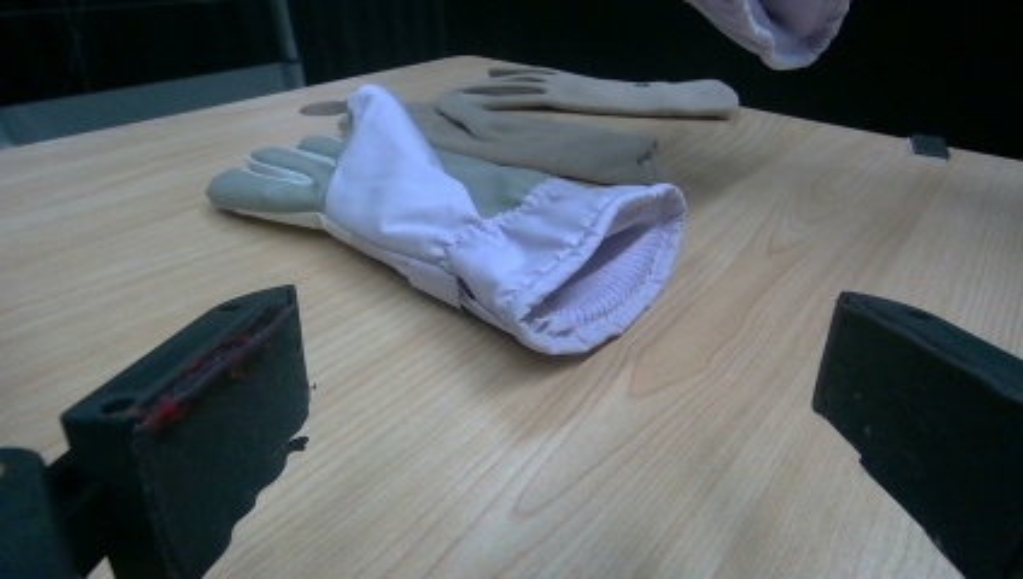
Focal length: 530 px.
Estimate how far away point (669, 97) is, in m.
0.450
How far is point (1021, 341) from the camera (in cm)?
20.3
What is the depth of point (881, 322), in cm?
7.7
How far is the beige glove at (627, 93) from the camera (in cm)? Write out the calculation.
Real size ~ 23.5 cm
Endpoints: (464, 87), (737, 98)
Size in pixels = sqrt((737 - 464)**2 + (98 - 87)**2) = 273 px
Distance from the camera = focal length * real size / size in pixels = 530 * 23.5 / 273 = 45.6 cm
